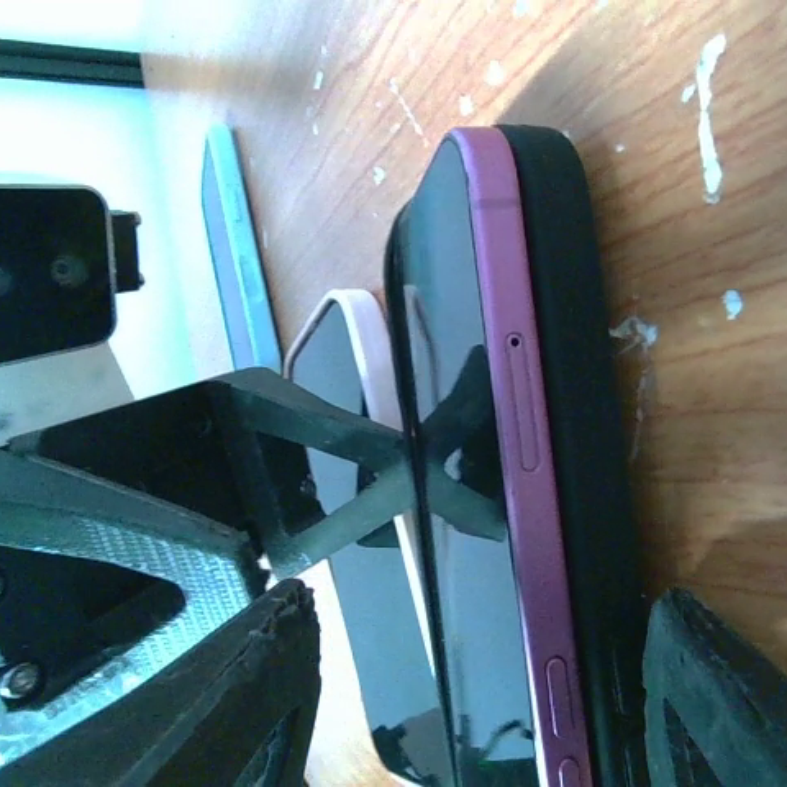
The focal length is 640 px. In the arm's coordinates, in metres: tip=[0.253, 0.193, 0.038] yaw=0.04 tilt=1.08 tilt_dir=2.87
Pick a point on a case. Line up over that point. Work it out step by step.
Case: at (584, 410)
Spot straight below the gripper: (513, 600)
Offset right in the image ≈ 0.001 m
Offset up in the image ≈ 0.029 m
Image right, in the arm's axes = (cos(yaw), sin(yaw)) = (cos(0.04), sin(0.04)) = (0.999, 0.040)
Image up, in the arm's axes = (-sin(yaw), cos(yaw)) = (-0.040, 0.999)
Move = offset right × image right + offset up × image up = 0.001 × (0.999, 0.040) + 0.029 × (-0.040, 0.999) = (0.000, 0.029) m
Target = tip + move = (0.253, 0.193) + (0.000, 0.029) = (0.253, 0.222) m
Length of the move = √(0.000² + 0.029²) = 0.029 m
Lined up already (within 0.02 m)? 0.029 ≥ 0.02, so no
